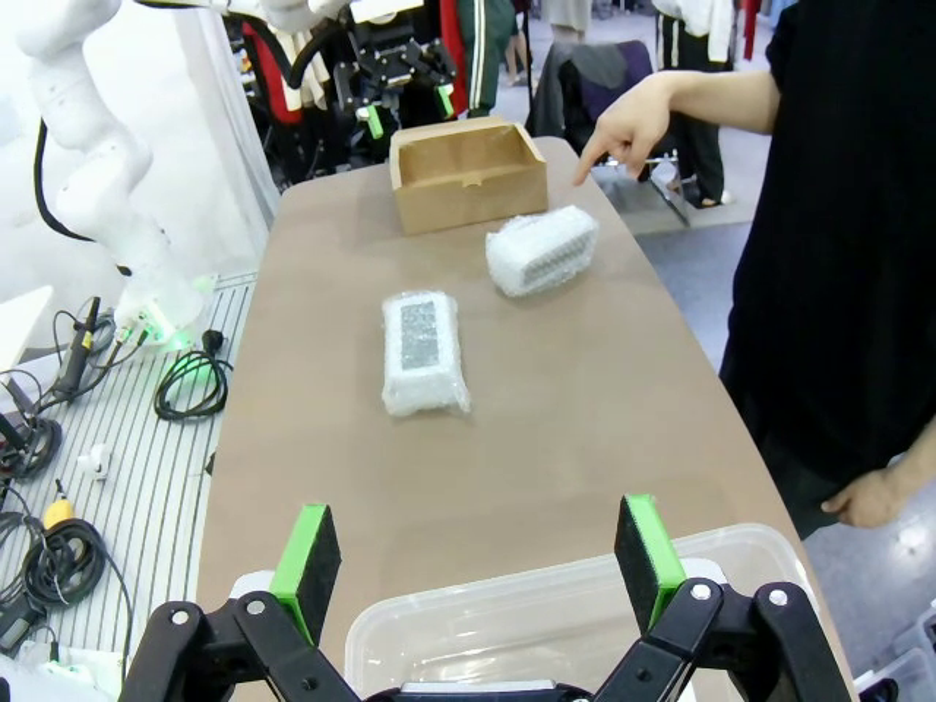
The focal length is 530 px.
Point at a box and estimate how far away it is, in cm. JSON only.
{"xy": [465, 190], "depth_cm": 79.9}
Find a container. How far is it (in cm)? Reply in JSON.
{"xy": [557, 622], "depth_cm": 39.2}
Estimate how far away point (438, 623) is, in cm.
36.5
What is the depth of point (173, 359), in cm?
91.3
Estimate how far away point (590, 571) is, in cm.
34.7
